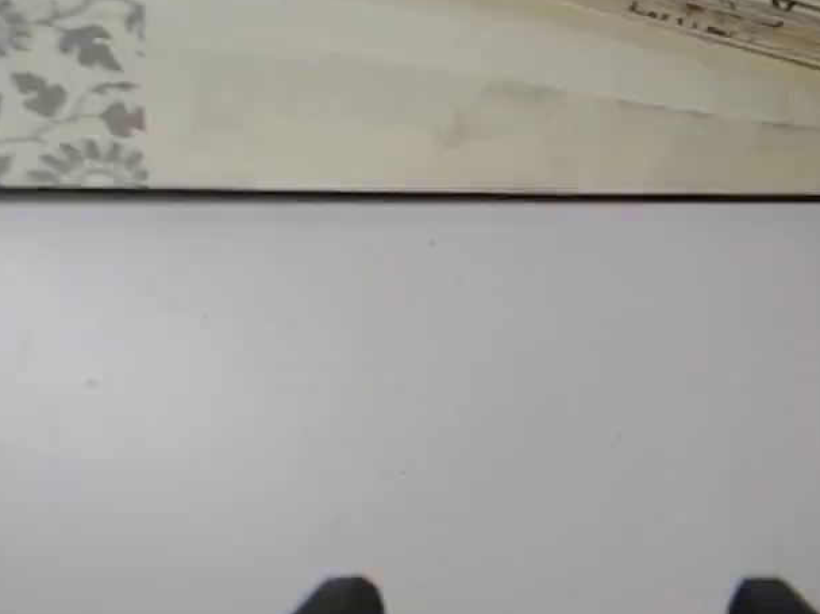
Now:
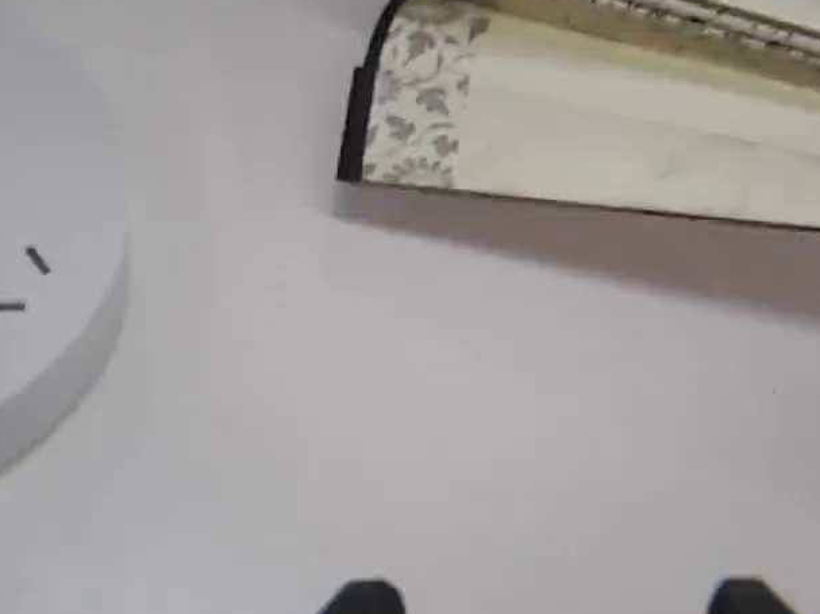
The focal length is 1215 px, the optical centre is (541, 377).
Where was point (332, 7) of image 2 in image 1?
out of view
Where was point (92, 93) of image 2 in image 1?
out of view
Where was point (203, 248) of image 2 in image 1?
out of view
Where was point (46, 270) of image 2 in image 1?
out of view
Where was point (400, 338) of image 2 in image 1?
out of view
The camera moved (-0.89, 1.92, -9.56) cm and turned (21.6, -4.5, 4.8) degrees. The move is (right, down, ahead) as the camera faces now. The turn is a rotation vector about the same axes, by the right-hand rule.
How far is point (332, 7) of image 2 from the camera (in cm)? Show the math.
Same point in image 1: out of view, so can't triangulate
Estimated depth ≈ 37.8 cm
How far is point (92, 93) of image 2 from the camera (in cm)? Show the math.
Same point in image 1: out of view, so can't triangulate
Estimated depth ≈ 29.7 cm
